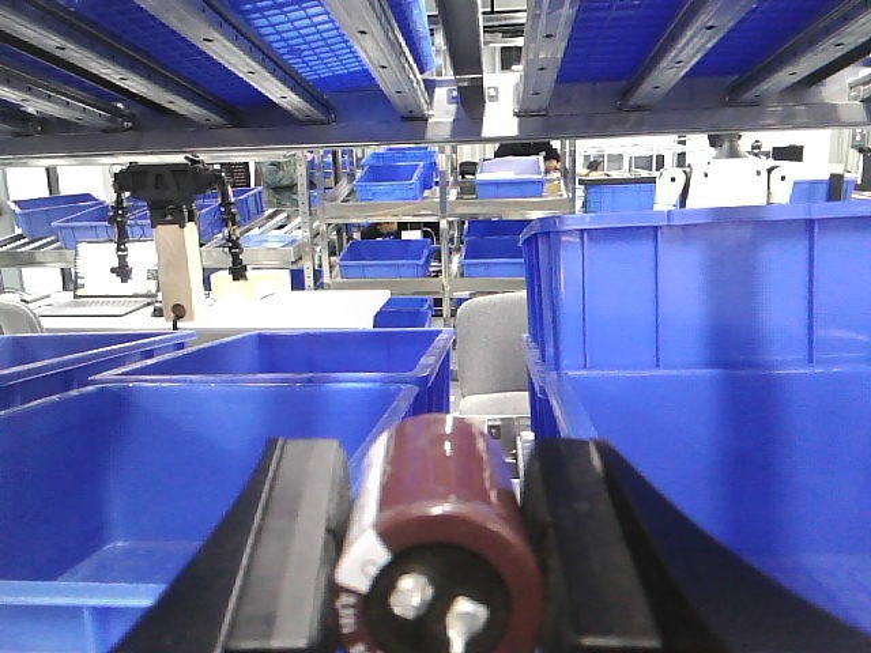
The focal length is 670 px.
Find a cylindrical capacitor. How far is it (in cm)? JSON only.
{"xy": [438, 524], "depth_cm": 8.9}
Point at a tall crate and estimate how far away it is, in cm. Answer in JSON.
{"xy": [696, 286], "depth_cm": 58.1}
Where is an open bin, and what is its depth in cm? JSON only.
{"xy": [177, 461], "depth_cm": 63.9}
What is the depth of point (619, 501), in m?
0.10
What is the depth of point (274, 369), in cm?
109.6
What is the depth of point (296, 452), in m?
0.11
